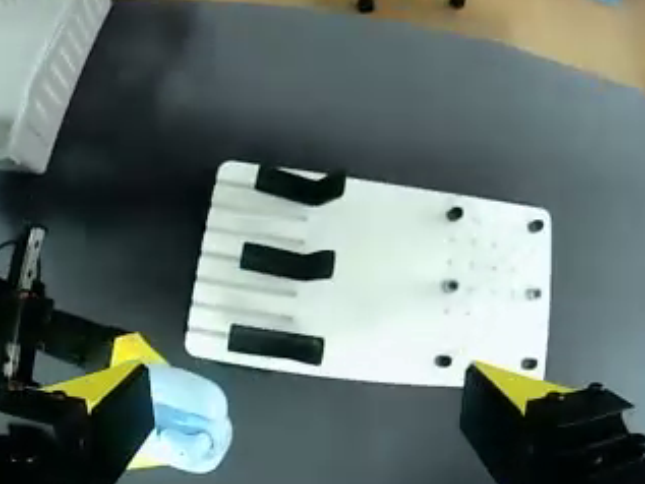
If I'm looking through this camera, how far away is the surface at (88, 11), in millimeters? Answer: That's 347 mm.
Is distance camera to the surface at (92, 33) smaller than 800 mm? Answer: Yep
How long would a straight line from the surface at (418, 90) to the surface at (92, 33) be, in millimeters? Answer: Estimated: 343 mm.
